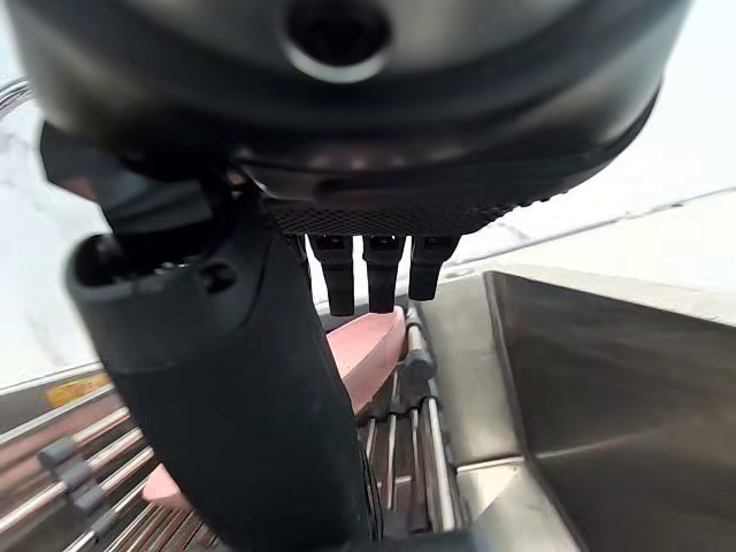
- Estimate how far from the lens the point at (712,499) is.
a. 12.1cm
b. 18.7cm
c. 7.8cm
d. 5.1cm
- a
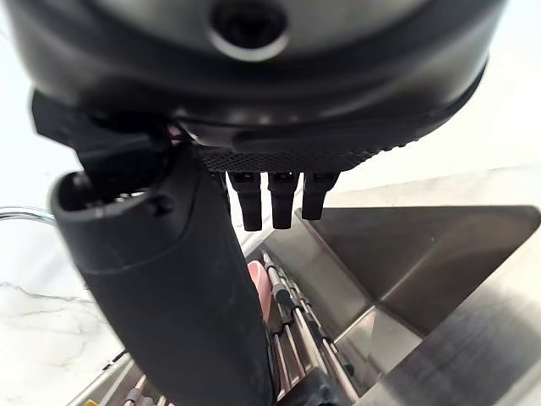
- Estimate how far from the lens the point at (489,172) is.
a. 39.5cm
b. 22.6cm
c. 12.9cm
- c
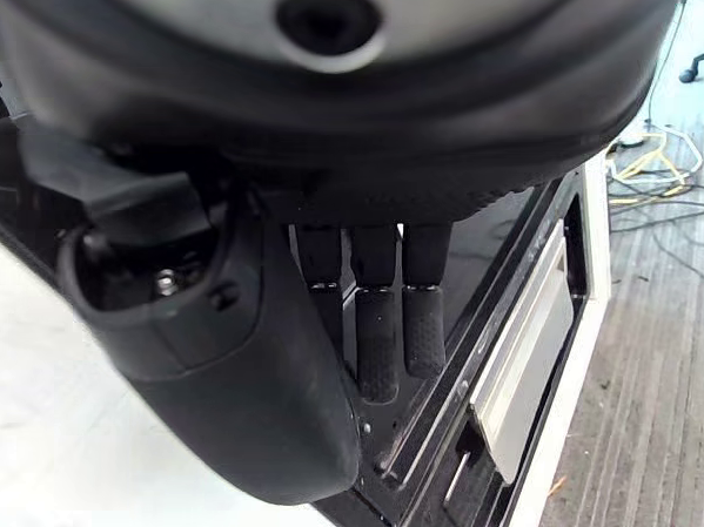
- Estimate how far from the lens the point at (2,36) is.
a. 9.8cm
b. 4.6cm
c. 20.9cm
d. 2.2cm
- b
